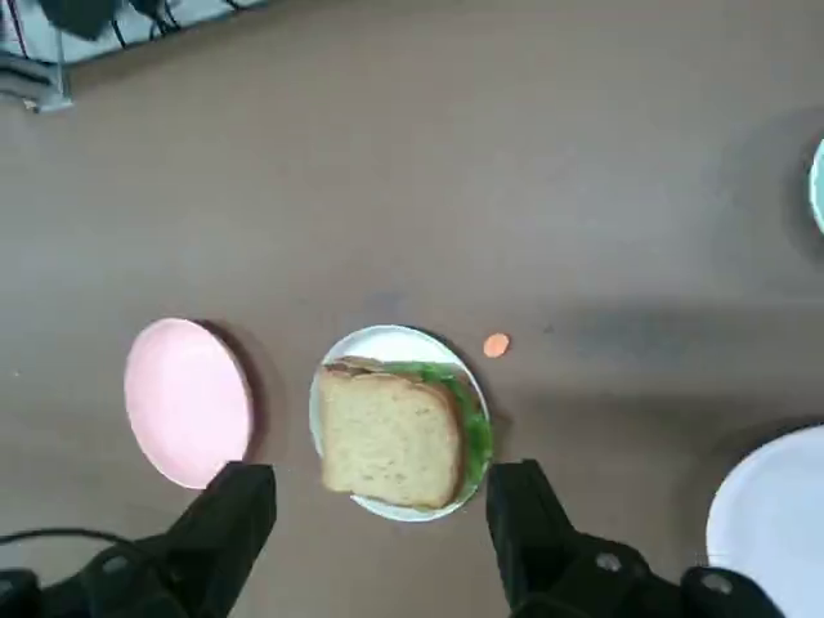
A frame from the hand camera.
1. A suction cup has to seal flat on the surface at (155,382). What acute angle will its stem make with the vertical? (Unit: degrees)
19°
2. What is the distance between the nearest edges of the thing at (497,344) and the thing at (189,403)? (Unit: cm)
25.7 cm
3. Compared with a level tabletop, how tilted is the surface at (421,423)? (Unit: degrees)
7°
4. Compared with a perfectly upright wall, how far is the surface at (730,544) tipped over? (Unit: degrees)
64°
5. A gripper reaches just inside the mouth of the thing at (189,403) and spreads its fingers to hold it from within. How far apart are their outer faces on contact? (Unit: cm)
18.2 cm
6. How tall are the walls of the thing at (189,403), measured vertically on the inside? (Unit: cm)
2.1 cm
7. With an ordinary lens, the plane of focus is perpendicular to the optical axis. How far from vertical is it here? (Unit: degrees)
64°
